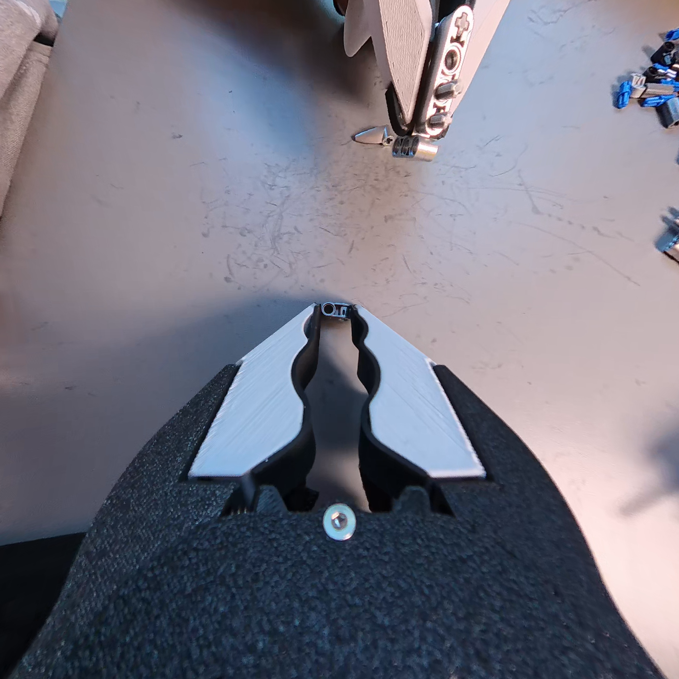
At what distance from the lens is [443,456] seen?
0.221 ft

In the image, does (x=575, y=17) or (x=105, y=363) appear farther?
(x=575, y=17)

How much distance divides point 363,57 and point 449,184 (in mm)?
107

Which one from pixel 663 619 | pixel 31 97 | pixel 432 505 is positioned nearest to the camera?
pixel 432 505

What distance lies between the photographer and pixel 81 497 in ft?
0.445

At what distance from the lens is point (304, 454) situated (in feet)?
0.236

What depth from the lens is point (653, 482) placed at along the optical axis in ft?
0.462

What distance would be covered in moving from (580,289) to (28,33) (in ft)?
1.086

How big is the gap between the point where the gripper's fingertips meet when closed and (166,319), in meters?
0.093

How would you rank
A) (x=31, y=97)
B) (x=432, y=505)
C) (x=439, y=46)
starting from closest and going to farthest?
(x=432, y=505) < (x=439, y=46) < (x=31, y=97)

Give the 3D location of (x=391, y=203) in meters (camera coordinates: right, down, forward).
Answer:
(0.031, -0.080, 0.168)

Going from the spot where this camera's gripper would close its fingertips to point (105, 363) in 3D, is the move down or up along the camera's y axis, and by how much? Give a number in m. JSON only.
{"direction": "down", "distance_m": 0.027}

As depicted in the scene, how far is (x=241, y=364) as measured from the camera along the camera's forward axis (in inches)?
3.83

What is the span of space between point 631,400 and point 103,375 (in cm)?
27.4

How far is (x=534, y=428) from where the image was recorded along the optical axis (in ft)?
0.476

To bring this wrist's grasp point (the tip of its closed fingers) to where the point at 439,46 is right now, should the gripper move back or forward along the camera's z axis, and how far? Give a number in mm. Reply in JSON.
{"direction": "back", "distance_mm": 61}

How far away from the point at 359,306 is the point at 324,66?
17.0cm

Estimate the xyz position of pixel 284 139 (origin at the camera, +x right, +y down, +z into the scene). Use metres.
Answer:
(-0.034, -0.123, 0.175)

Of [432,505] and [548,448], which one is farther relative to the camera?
[548,448]

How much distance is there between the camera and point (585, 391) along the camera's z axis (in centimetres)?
14.9

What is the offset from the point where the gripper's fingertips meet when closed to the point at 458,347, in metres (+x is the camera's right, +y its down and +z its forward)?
(0.064, 0.019, 0.000)

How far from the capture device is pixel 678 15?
7.78 inches

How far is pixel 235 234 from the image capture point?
6.41 inches

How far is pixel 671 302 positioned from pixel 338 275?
0.186 metres

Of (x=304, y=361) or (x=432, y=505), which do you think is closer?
(x=432, y=505)

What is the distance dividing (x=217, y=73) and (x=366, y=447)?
9.54 inches

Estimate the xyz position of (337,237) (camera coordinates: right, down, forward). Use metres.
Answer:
(-0.001, -0.058, 0.163)
